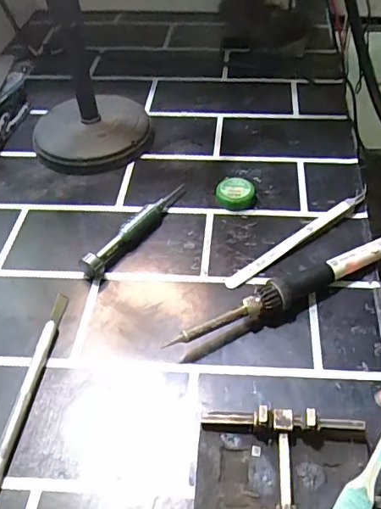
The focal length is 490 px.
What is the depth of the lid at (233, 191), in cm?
39.9
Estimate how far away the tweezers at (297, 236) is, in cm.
36.9
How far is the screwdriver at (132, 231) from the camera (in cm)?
37.2
